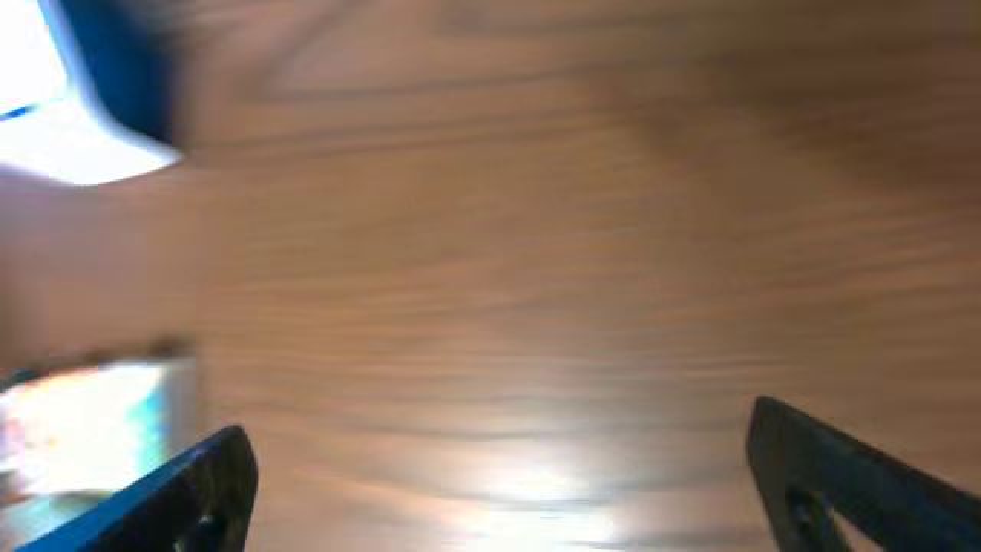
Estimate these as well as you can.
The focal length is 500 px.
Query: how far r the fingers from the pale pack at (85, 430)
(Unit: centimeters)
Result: I estimate 36 centimeters.
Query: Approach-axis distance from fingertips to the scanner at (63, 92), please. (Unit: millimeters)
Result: Around 210 millimeters to go.
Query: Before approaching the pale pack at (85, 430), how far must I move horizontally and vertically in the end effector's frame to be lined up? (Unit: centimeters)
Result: It's 27 centimeters left and 16 centimeters down.
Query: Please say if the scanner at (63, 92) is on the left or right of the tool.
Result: Left.
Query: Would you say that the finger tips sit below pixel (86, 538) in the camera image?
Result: No.
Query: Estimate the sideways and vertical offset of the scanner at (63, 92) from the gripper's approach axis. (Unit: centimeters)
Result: The gripper should go 23 centimeters left and 5 centimeters up.
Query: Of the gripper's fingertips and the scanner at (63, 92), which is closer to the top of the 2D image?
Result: The scanner at (63, 92) is nearer the top of the 2D image than the gripper's fingertips.
